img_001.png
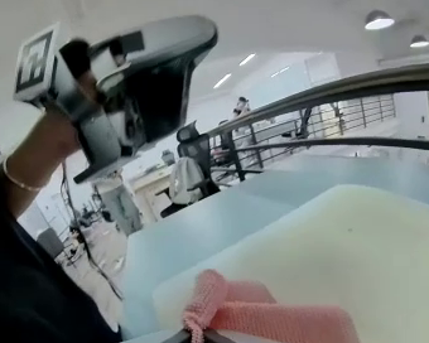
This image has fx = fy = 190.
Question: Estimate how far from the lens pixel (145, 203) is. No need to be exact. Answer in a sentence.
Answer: The photo places pixel (145, 203) at a depth of 206 centimeters.

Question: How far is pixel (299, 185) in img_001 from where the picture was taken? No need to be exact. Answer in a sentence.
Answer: The depth of pixel (299, 185) in img_001 is 52 centimeters.

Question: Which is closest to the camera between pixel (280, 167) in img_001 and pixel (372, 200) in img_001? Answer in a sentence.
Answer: Between pixel (280, 167) in img_001 and pixel (372, 200) in img_001, the one more in the foreground is pixel (372, 200) in img_001.

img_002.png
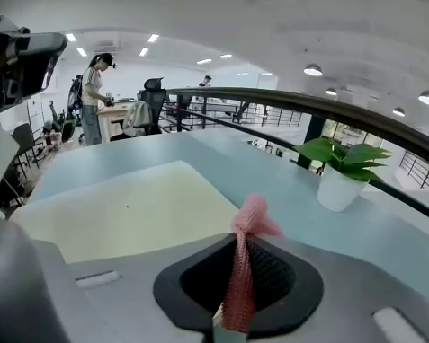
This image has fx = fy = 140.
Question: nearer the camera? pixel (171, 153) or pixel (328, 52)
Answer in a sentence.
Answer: Looking at pixel (171, 153) and pixel (328, 52), the camera sits closer to pixel (171, 153).

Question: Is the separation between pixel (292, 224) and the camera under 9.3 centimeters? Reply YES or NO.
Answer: NO

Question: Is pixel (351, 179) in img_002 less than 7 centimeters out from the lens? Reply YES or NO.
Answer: NO

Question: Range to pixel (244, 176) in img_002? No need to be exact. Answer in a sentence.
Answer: The camera depth at pixel (244, 176) in img_002 is 36 centimeters.

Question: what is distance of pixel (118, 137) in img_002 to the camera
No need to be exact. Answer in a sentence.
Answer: Along the camera's viewing axis, pixel (118, 137) in img_002 is 150 centimeters out.

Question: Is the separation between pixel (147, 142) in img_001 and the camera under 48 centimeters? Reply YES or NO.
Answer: YES

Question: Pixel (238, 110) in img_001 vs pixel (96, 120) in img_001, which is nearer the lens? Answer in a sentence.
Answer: Between pixel (238, 110) in img_001 and pixel (96, 120) in img_001, the one closer to the camera is pixel (96, 120) in img_001.

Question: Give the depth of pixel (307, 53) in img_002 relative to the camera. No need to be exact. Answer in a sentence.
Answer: From where the picture was taken, pixel (307, 53) in img_002 is about 317 centimeters away.

